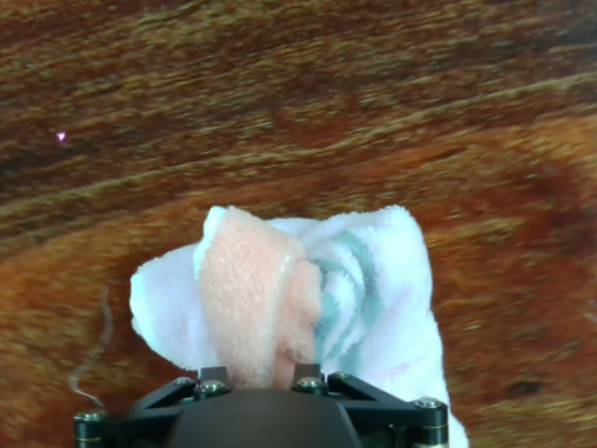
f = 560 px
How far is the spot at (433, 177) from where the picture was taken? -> about 311 mm
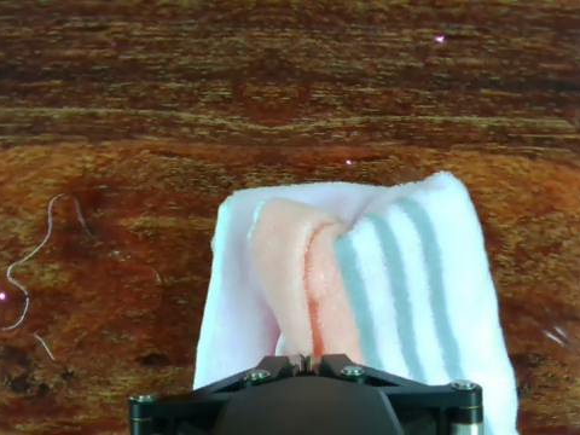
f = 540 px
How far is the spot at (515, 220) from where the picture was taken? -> about 345 mm
